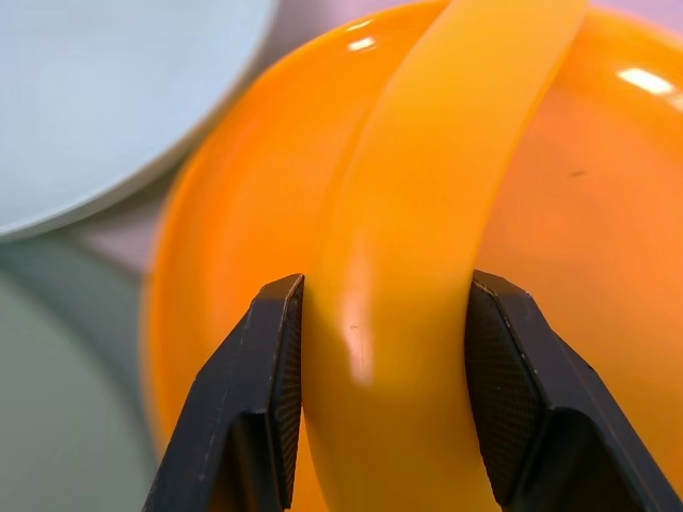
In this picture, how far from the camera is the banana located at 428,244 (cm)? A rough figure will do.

about 8 cm

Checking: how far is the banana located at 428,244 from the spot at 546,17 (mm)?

about 71 mm

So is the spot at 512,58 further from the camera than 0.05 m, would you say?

yes

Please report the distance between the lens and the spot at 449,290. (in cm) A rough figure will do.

about 8 cm

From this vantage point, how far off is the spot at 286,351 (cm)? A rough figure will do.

about 7 cm

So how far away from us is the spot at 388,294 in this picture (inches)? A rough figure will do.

about 3 in

